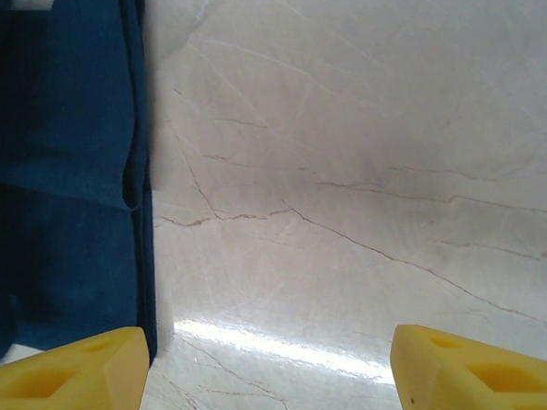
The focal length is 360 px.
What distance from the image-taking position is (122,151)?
166 mm

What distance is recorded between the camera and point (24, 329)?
20.5cm

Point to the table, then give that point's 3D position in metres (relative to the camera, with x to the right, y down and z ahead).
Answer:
(358, 171), at (0.033, -0.013, 0.143)

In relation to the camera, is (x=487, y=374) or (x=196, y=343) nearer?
(x=487, y=374)

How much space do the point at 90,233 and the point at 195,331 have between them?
0.074 metres

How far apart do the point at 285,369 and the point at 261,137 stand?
4.01 inches

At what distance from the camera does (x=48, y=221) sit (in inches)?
7.54

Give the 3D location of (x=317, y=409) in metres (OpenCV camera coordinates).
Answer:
(0.019, 0.089, 0.156)

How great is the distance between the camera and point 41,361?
70 millimetres

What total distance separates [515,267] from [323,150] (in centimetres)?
8.1

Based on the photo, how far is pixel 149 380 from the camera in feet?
0.601

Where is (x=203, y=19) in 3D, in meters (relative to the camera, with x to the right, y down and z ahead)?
(-0.031, -0.081, 0.157)

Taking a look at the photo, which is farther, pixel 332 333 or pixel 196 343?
pixel 196 343

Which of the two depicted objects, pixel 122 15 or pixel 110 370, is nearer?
pixel 110 370

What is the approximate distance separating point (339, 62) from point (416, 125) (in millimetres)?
38

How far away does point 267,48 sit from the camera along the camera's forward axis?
150 mm

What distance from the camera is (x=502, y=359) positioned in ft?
0.234

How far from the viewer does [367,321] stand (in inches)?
5.75
